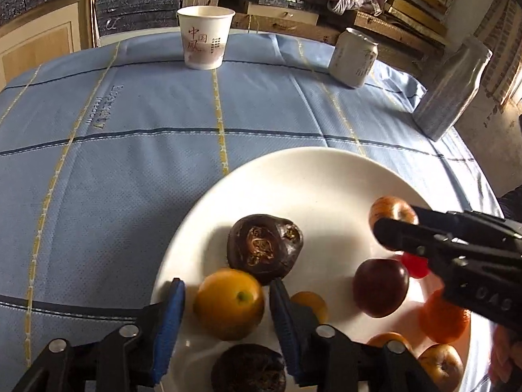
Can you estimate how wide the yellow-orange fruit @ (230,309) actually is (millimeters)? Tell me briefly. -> The yellow-orange fruit @ (230,309) is approximately 34 mm in width.
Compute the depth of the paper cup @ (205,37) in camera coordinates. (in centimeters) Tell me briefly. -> In camera coordinates, the paper cup @ (205,37) has a depth of 23.4 cm.
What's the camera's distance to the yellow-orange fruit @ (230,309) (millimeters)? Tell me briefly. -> Along the camera's viewing axis, the yellow-orange fruit @ (230,309) is 105 mm out.
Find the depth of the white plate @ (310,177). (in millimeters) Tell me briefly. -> The range from the camera to the white plate @ (310,177) is 174 mm.
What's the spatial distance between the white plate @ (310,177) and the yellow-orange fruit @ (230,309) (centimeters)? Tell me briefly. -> The distance of the white plate @ (310,177) from the yellow-orange fruit @ (230,309) is about 11.7 cm.
